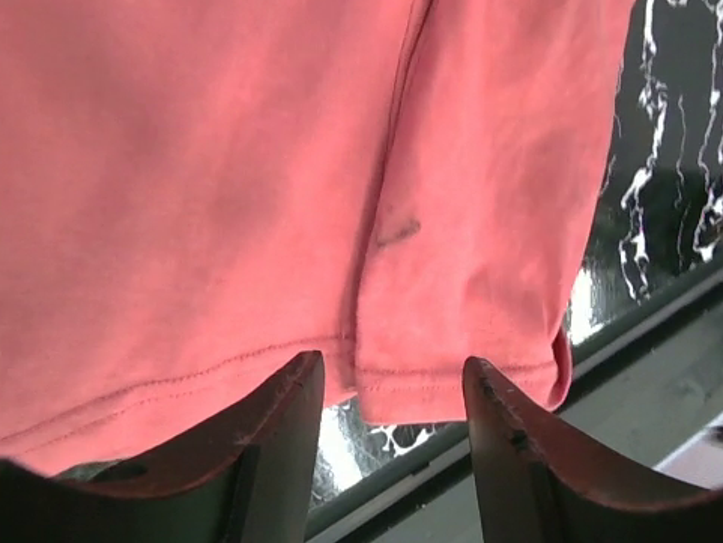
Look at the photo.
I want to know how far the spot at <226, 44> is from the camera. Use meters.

~0.165 m

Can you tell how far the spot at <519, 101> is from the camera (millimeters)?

~205 mm

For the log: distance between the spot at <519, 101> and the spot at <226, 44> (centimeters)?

~10.1 cm

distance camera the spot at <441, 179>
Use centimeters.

~19.5 cm

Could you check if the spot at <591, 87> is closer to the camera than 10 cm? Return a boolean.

false

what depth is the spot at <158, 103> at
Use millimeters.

~165 mm

